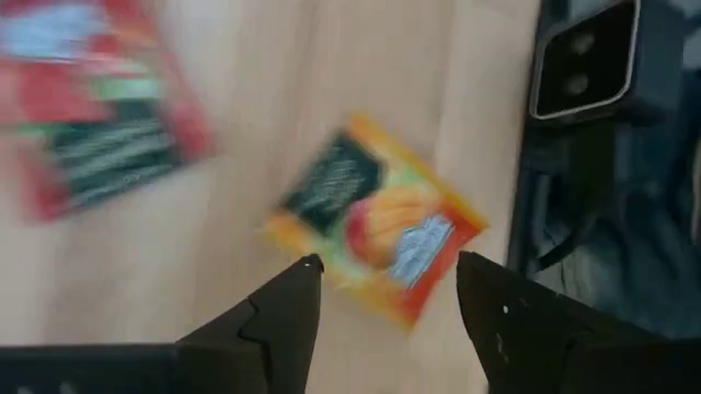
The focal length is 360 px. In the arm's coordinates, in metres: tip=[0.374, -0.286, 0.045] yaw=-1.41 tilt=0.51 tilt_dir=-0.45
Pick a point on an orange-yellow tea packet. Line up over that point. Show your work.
Orange-yellow tea packet: pixel (377, 219)
Spot straight below the gripper: (352, 253)
Gap right in the picture ≈ 0.011 m
Gap up in the picture ≈ 0.013 m
Picture right, in the arm's axes = (cos(yaw), sin(yaw)) = (cos(-1.41), sin(-1.41)) = (0.160, -0.987)
Picture up, in the arm's axes = (-sin(yaw), cos(yaw)) = (0.987, 0.160)
Move = gap right × picture right + gap up × picture up = 0.011 × (0.160, -0.987) + 0.013 × (0.987, 0.160) = (0.015, -0.009) m
Target = tip + move = (0.374, -0.286) + (0.015, -0.009) = (0.389, -0.295) m
Length of the move = √(0.015² + (-0.009)²) = 0.017 m
Already lined up (within 0.02 m)? 0.017 < 0.02, so yes
